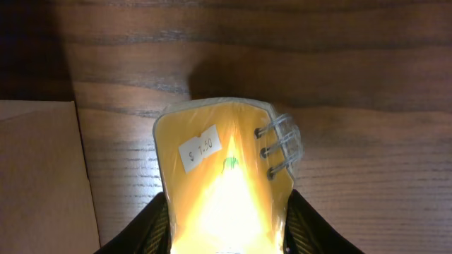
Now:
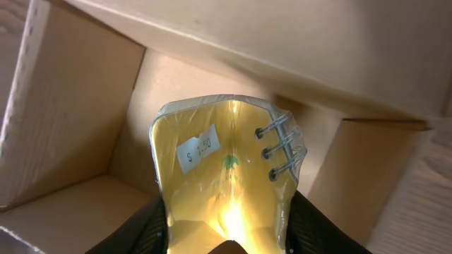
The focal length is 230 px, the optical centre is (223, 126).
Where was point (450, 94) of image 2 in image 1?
out of view
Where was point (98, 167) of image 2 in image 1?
out of view
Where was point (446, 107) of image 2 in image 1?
out of view
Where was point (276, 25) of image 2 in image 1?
out of view
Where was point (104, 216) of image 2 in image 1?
out of view
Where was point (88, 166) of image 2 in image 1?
out of view
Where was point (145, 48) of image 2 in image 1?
out of view
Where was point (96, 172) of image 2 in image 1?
out of view
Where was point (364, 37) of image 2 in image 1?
out of view
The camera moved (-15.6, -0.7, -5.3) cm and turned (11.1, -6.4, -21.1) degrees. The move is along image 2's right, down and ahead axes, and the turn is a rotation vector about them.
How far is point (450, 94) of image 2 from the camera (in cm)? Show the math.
Same point in image 1: out of view, so can't triangulate
Depth: about 8.2 cm
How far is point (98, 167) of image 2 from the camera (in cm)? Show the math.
Same point in image 1: out of view, so can't triangulate
Depth: about 21.1 cm
